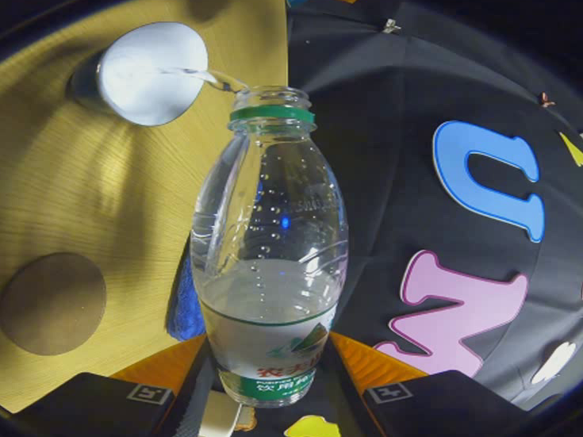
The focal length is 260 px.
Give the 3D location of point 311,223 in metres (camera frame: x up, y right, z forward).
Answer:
(-0.002, 0.007, 0.090)

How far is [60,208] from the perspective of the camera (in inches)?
4.00

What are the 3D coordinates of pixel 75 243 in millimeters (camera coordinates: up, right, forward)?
(-11, -127, 116)

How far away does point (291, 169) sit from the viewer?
0.300ft

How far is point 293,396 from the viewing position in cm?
11.6

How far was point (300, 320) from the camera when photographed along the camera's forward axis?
0.307 feet

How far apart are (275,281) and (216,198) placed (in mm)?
40

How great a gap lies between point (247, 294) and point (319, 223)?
3.9cm

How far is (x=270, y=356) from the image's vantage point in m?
0.097

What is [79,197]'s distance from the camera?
0.114 meters

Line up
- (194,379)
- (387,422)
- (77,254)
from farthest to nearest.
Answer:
(77,254) > (194,379) > (387,422)

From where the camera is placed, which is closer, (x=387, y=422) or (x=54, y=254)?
(x=387, y=422)

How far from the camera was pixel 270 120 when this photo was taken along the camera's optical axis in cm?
9.2

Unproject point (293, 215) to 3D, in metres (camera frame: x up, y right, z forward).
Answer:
(0.001, 0.001, 0.089)

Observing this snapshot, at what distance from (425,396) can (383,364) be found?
0.036 m

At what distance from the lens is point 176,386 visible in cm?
7.3

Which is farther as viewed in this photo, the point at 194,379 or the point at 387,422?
the point at 194,379

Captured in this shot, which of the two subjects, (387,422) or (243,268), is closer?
(387,422)

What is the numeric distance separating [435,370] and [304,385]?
457 mm

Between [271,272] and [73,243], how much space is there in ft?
0.405

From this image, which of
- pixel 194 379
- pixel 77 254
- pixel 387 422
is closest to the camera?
pixel 387 422

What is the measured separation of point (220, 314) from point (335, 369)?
0.061 metres

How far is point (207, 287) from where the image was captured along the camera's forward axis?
95 mm
